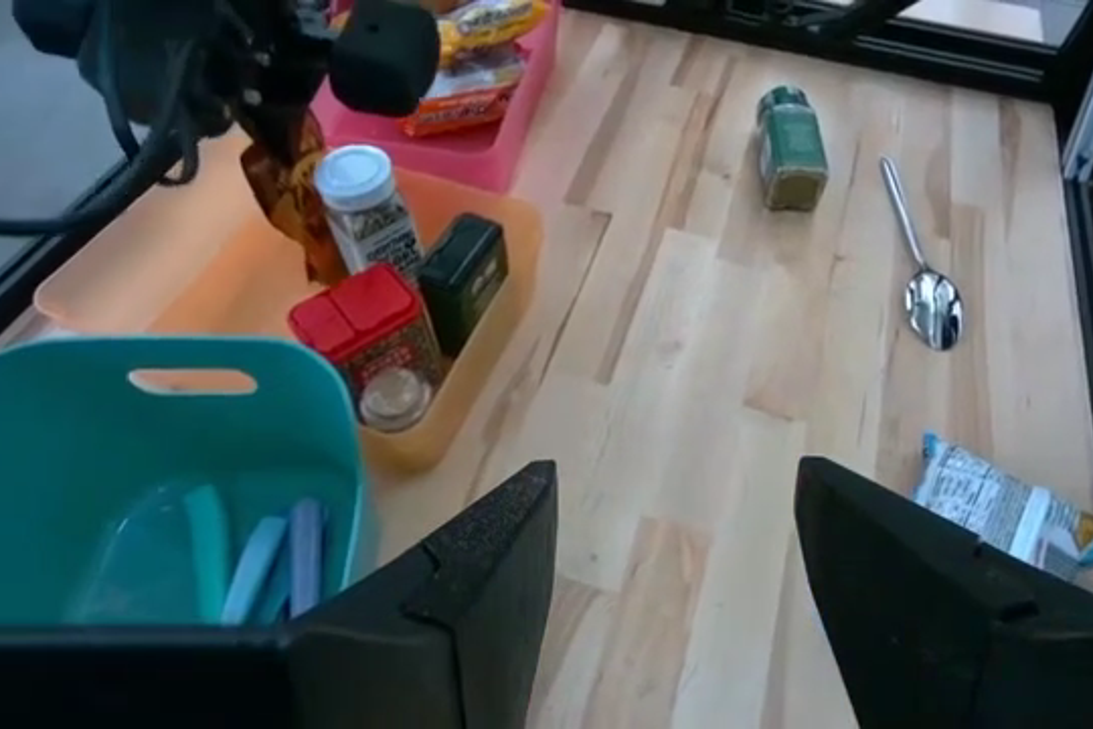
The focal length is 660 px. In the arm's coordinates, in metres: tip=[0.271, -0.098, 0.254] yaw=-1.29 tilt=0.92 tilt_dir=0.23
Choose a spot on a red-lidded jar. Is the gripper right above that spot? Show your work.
Red-lidded jar: pixel (359, 322)
Spot straight below the gripper: (609, 692)
Error right in the image ≈ -0.141 m
Error up in the image ≈ 0.173 m
Image right, in the arm's axes = (cos(yaw), sin(yaw)) = (cos(-1.29), sin(-1.29)) = (0.277, -0.961)
Image up, in the arm's axes = (-sin(yaw), cos(yaw)) = (0.961, 0.277)
Move = error right × image right + error up × image up = -0.141 × (0.277, -0.961) + 0.173 × (0.961, 0.277) = (0.127, 0.183) m
New position = tip + move = (0.271, -0.098) + (0.127, 0.183) = (0.398, 0.085) m
Length of the move = √(0.127² + 0.183²) = 0.223 m
Lined up (within 0.02 m)? 0.223 ≥ 0.02, so no
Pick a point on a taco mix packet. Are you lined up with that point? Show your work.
Taco mix packet: pixel (1006, 509)
Spot straight below the gripper: (609, 692)
Error right in the image ≈ 0.206 m
Error up in the image ≈ 0.080 m
Image right, in the arm's axes = (cos(yaw), sin(yaw)) = (cos(-1.29), sin(-1.29)) = (0.277, -0.961)
Image up, in the arm's axes = (-sin(yaw), cos(yaw)) = (0.961, 0.277)
Move = error right × image right + error up × image up = 0.206 × (0.277, -0.961) + 0.080 × (0.961, 0.277) = (0.134, -0.176) m
New position = tip + move = (0.271, -0.098) + (0.134, -0.176) = (0.405, -0.274) m
Length of the move = √(0.134² + (-0.176)²) = 0.221 m
Lined up (within 0.02 m)? 0.221 ≥ 0.02, so no
